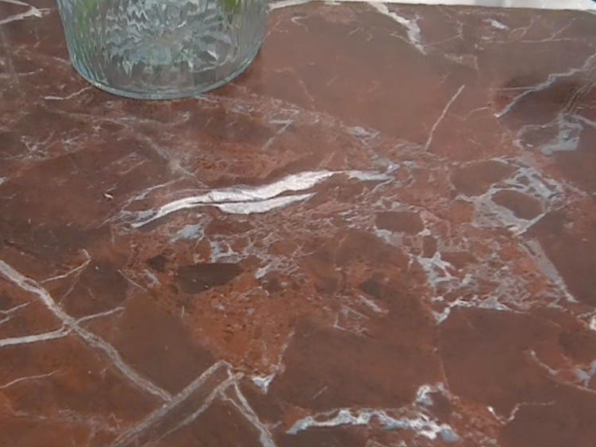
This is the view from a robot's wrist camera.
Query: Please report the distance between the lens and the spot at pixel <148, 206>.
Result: roughly 9.7 in
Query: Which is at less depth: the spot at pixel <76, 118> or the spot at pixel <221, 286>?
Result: the spot at pixel <221, 286>
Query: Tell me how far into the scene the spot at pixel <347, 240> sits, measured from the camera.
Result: roughly 9.6 in
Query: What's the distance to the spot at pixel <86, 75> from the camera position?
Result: roughly 11.8 in
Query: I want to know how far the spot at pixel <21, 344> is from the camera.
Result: roughly 7.4 in
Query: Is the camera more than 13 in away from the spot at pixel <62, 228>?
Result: nope
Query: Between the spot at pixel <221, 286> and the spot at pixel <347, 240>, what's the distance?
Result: roughly 2.3 in
